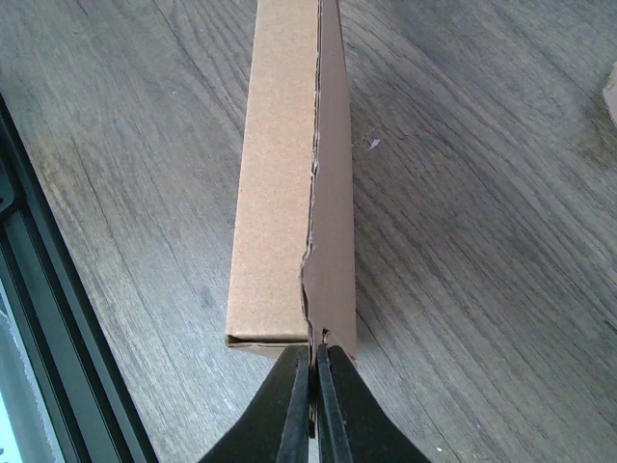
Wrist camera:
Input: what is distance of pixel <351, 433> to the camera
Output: about 5.6 centimeters
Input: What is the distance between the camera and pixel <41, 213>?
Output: about 34.0 centimeters
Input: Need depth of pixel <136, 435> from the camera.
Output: about 27.2 centimeters
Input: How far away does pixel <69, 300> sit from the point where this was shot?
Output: about 31.1 centimeters
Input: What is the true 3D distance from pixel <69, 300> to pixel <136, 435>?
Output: about 12.3 centimeters
